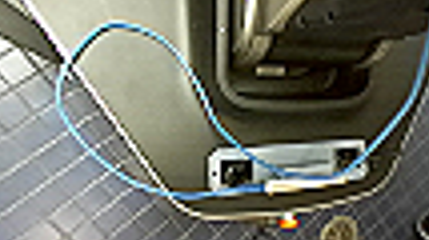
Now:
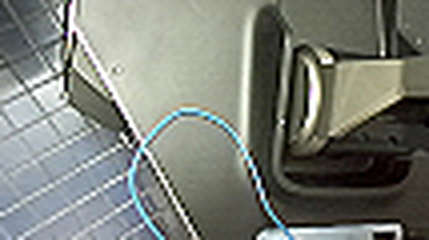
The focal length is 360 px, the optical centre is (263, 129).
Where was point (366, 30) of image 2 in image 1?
out of view
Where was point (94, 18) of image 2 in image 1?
out of view
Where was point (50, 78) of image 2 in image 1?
out of view
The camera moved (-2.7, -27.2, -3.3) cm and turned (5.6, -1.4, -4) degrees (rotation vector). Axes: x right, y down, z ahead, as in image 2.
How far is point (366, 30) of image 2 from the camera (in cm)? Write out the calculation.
In image 1: out of view, so can't triangulate
Estimated depth ~ 54.7 cm
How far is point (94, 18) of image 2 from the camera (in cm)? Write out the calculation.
In image 1: out of view, so can't triangulate
Estimated depth ~ 38.2 cm
